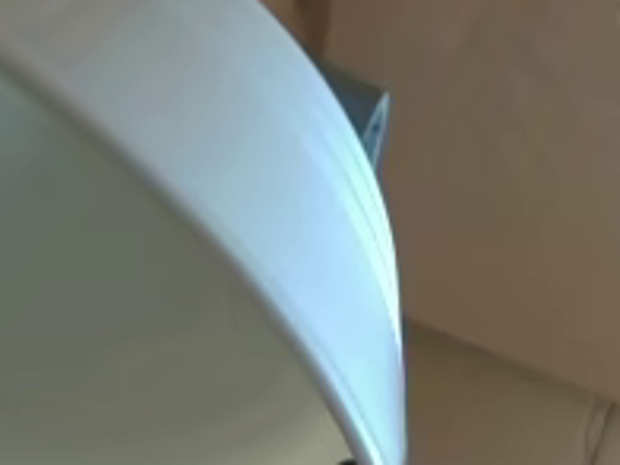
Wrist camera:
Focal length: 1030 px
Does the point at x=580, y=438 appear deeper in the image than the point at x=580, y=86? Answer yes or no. yes
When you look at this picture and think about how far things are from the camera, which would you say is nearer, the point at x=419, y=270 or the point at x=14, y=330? the point at x=14, y=330
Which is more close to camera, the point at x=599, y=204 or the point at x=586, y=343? the point at x=599, y=204
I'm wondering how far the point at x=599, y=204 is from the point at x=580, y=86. 0.173 metres
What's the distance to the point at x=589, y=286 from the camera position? 1.063 metres
